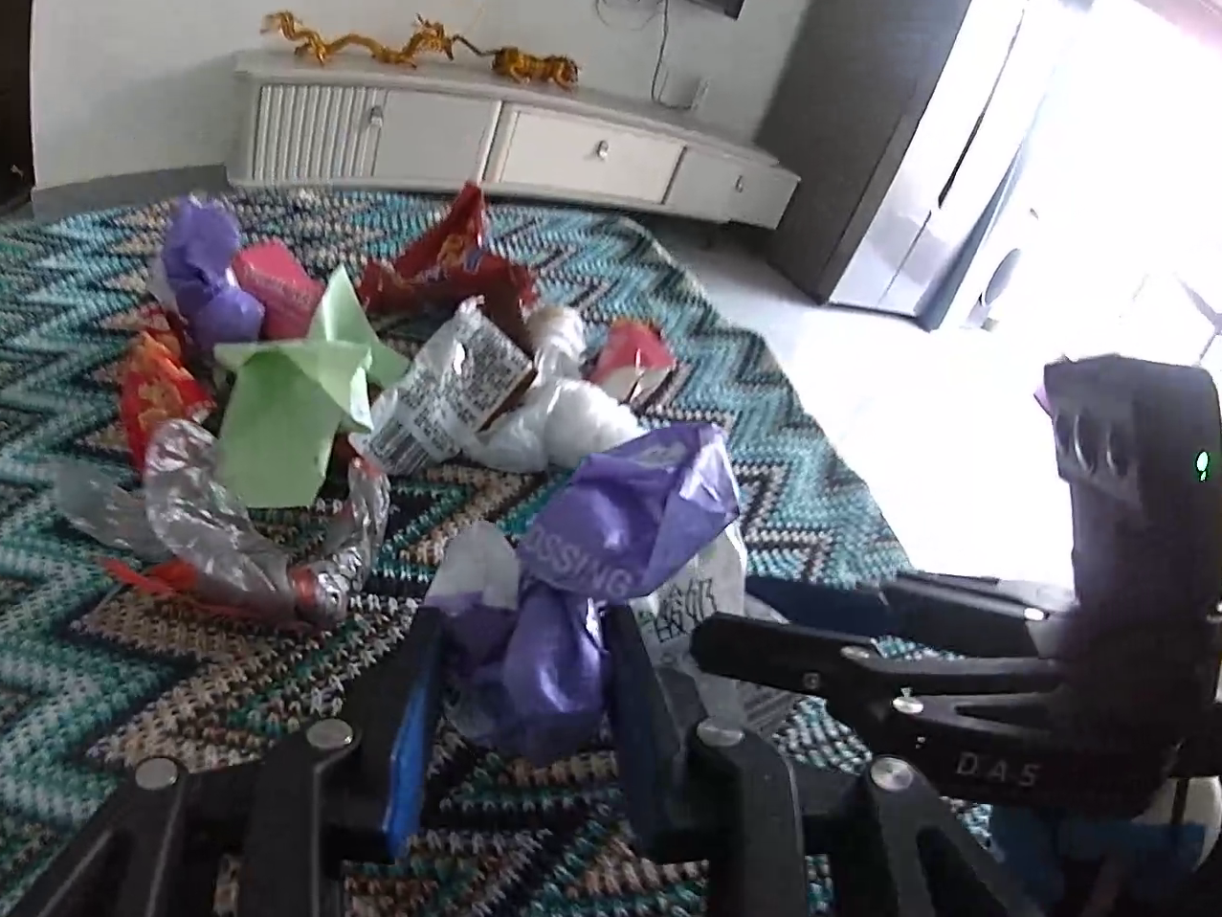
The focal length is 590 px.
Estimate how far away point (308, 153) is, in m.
1.142
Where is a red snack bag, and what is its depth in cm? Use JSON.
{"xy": [158, 391], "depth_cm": 19.1}
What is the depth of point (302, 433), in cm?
19.1
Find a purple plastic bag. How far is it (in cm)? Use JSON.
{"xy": [200, 245], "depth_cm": 19.3}
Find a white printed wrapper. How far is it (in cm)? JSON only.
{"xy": [466, 370], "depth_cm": 23.1}
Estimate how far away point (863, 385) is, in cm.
154.7
